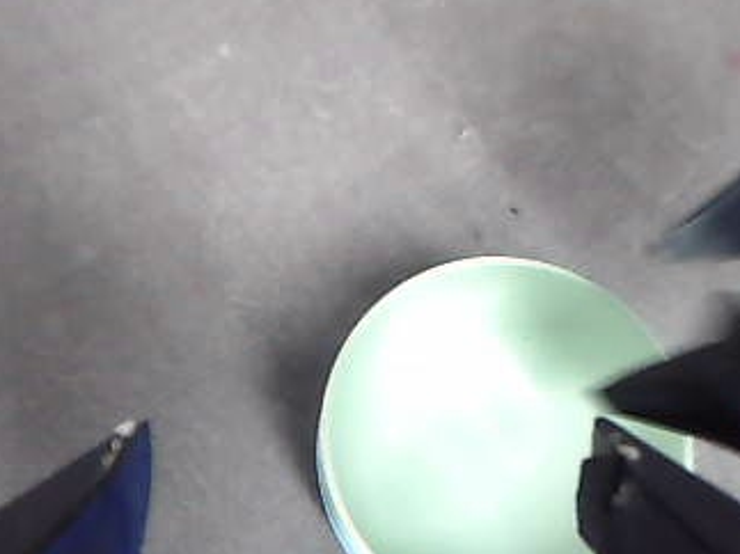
**Which way should the end effector shift to line up with the green bowl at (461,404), left or right?**
right

**gripper pushed 5 in where it points... still short of the green bowl?**
Yes.

